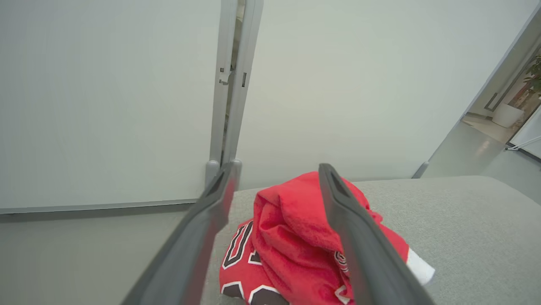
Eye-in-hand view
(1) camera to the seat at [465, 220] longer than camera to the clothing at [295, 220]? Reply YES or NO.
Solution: YES
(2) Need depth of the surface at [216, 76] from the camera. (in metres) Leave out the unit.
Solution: 0.514
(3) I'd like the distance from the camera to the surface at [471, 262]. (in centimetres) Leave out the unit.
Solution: 33.9
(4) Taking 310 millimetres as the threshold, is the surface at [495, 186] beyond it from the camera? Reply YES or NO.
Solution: YES
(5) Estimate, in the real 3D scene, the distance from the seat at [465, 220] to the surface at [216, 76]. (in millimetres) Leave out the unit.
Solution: 662
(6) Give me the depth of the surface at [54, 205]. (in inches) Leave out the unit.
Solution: 22.8
